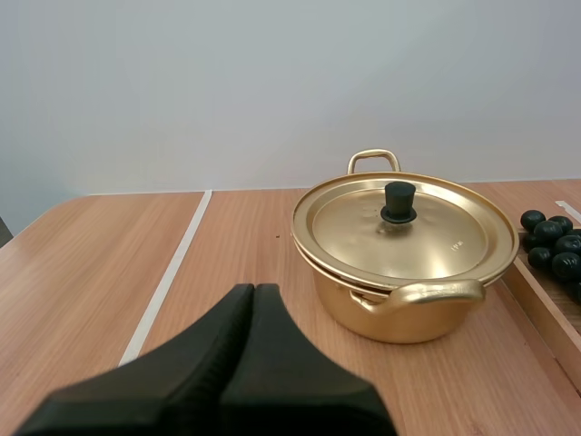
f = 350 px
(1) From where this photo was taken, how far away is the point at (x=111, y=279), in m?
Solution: 0.350 m or so.
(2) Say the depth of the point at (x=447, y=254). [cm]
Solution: Looks like 24.2 cm.
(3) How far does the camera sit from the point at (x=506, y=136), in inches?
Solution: Around 17.7 in.
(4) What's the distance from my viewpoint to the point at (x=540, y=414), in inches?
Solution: Depth: 8.5 in.
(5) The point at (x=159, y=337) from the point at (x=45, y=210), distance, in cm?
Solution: That's roughly 38.7 cm.
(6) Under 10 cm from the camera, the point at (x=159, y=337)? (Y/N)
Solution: N.
